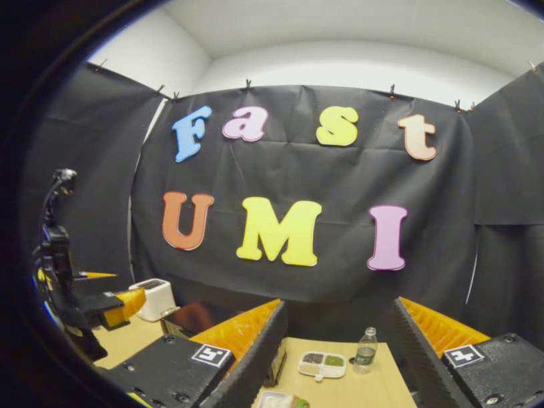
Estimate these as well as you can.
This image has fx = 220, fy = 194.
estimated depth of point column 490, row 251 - 19.7 in
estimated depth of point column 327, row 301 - 31.5 in
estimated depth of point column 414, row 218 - 29.2 in
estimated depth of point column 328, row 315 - 31.0 in
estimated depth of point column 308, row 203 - 35.7 in
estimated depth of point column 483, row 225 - 22.7 in
